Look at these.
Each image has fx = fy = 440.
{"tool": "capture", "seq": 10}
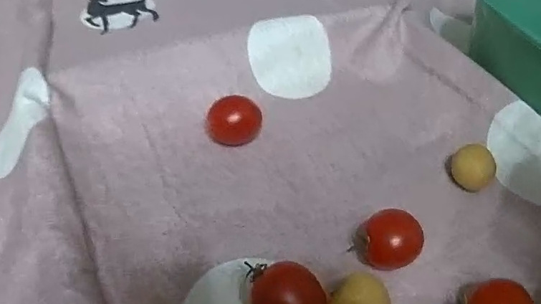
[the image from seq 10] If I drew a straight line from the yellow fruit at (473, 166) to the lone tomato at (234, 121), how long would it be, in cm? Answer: 13.6
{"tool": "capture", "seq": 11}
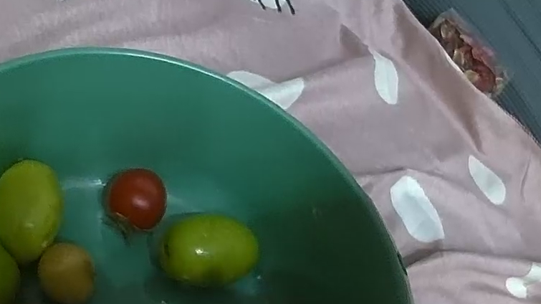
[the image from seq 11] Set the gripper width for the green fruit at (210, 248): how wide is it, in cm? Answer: 3.4
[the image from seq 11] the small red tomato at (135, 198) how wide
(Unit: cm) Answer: 3.2
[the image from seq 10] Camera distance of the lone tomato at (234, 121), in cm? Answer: 24.0
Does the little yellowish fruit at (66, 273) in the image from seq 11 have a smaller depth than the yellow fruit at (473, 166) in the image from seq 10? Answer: yes
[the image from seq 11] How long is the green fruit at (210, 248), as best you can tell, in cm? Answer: 5.0
